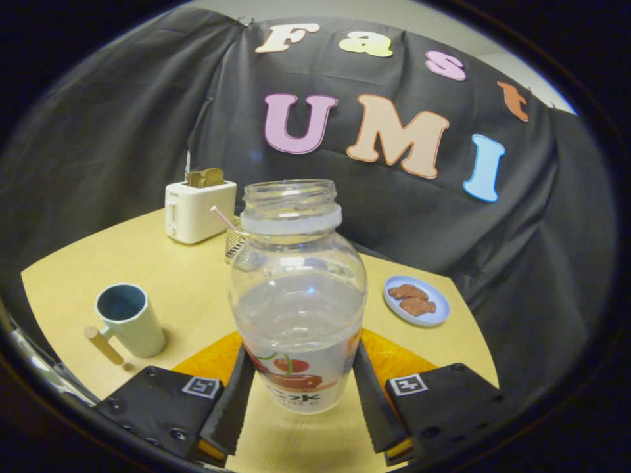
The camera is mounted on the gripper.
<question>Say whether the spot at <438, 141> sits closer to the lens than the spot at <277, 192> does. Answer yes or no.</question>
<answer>no</answer>
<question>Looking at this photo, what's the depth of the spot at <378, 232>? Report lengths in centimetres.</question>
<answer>around 81 cm</answer>
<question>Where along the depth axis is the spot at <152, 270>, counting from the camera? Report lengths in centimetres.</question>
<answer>around 37 cm</answer>
